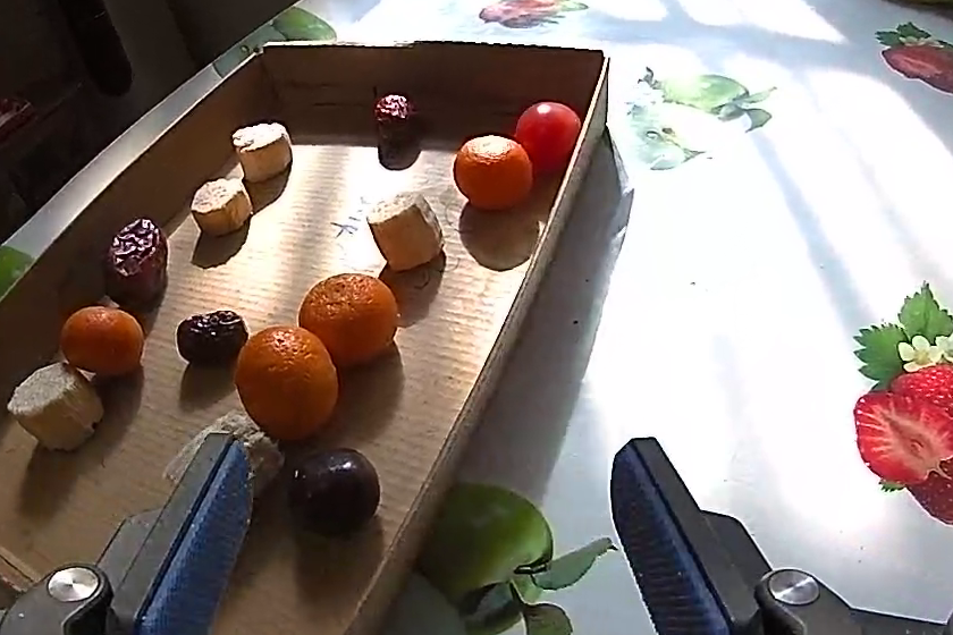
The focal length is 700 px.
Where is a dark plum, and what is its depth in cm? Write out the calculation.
Location: (334, 489)
Edge pixels: (286, 492), (380, 492)
Size in pixels = 380 - 286 = 94 px
Actual size ≈ 2.7 cm
Distance = focal length * actual size / size in pixels = 700 * 2.7 / 94 = 20.1 cm
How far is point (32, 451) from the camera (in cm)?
23.9
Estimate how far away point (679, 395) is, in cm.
20.9
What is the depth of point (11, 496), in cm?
22.5
